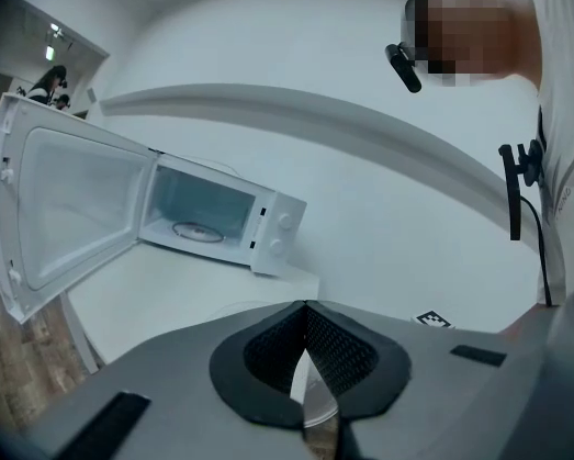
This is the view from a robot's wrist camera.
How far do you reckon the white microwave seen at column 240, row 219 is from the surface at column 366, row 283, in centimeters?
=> 65.1 centimeters
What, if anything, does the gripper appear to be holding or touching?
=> A white, rounded dish-like object
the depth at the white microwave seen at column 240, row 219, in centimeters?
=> 68.2 centimeters
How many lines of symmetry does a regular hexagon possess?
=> A regular hexagon possesses six lines of symmetry.
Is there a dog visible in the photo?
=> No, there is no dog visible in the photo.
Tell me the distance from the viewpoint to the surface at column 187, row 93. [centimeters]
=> 84.2 centimeters
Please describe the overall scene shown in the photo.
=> A white microwave with its door open stands on a white surface against a pale wall. The dark jaws of a gripper occupy the lower part of the view, and a person with a pixelated face is partly visible at the upper right. Wood-look flooring can be seen at the lower left.
